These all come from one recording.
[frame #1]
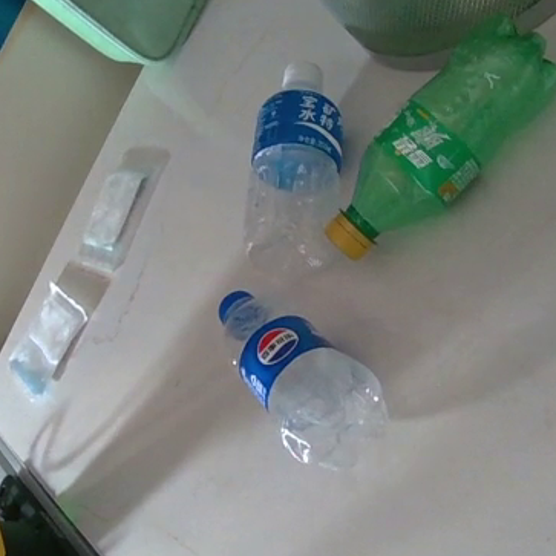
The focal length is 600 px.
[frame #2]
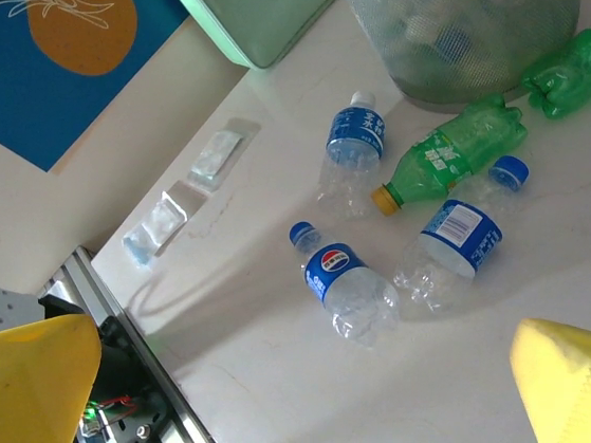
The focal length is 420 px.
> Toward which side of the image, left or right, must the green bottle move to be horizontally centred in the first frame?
Left.
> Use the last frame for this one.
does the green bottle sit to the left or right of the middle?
Right.
